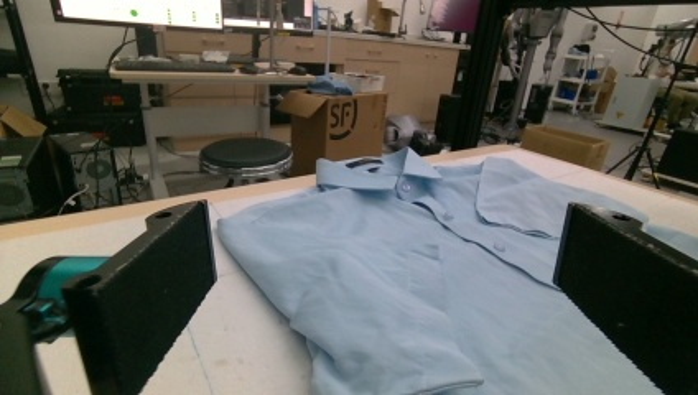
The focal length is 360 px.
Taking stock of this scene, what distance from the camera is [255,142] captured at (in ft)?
4.431

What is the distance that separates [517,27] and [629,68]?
232.2cm

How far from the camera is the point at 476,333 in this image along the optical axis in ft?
0.793

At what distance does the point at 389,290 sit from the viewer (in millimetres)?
239

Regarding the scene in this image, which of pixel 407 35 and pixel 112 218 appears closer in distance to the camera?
pixel 112 218

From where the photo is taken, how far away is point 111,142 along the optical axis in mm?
2463

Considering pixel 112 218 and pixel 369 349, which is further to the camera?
pixel 112 218

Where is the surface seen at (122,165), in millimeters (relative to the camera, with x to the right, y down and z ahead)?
(-1352, -189, 2116)

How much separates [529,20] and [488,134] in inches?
41.97

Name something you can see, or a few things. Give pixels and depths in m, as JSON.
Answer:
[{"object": "shirt", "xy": [428, 280], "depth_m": 0.278}]

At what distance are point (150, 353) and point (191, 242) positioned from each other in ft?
0.084

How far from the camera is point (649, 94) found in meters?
4.079

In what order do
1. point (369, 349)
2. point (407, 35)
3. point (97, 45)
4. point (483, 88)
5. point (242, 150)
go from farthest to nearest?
point (407, 35) > point (97, 45) > point (483, 88) > point (242, 150) > point (369, 349)

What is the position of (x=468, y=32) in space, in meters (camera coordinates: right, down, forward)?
(1.169, -1.623, 3.497)

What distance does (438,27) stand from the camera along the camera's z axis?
357.5 cm

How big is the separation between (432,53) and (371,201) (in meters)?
3.292

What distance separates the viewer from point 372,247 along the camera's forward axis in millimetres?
305

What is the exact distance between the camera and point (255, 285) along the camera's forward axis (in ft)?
0.890
